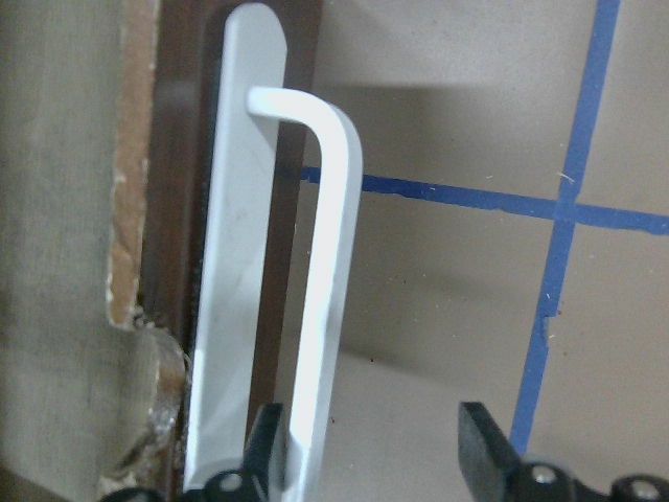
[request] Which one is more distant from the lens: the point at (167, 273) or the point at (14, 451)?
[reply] The point at (14, 451).
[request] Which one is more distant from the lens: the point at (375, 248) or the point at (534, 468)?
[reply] The point at (375, 248).
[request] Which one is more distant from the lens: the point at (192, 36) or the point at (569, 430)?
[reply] The point at (569, 430).
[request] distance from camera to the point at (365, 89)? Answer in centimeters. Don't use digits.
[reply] Twenty-eight centimetres.
